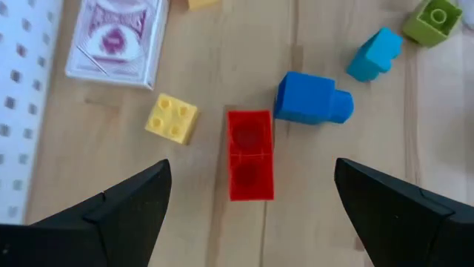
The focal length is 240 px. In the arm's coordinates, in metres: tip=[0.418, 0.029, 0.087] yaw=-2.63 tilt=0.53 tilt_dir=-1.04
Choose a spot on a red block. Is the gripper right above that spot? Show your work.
Red block: pixel (249, 155)
Where the gripper would land: (251, 174)
Error right in the image ~ -0.001 m
Error up in the image ~ 0.013 m
Image right, in the arm's axes = (cos(yaw), sin(yaw)) = (cos(-2.63), sin(-2.63)) = (-0.872, -0.490)
Image up, in the arm's axes = (-sin(yaw), cos(yaw)) = (0.490, -0.872)
Move = error right * image right + error up * image up = -0.001 * (-0.872, -0.490) + 0.013 * (0.490, -0.872) = (0.007, -0.011) m
New position = tip + move = (0.418, 0.029) + (0.007, -0.011) = (0.425, 0.018) m
Distance to move = sqrt(0.007**2 + (-0.011)**2) = 0.013 m
Lined up (within 0.02 m)? 0.013 < 0.02, so yes
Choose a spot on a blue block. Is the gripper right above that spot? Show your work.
Blue block: pixel (312, 99)
Where the gripper would land: (251, 174)
Error right in the image ~ 0.046 m
Error up in the image ~ 0.056 m
Image right, in the arm's axes = (cos(yaw), sin(yaw)) = (cos(-2.63), sin(-2.63)) = (-0.872, -0.490)
Image up, in the arm's axes = (-sin(yaw), cos(yaw)) = (0.490, -0.872)
Move = error right * image right + error up * image up = 0.046 * (-0.872, -0.490) + 0.056 * (0.490, -0.872) = (-0.013, -0.071) m
New position = tip + move = (0.418, 0.029) + (-0.013, -0.071) = (0.405, -0.042) m
Distance to move = sqrt((-0.013)**2 + (-0.071)**2) = 0.072 m
Lined up (within 0.02 m)? 0.072 >= 0.02, so no
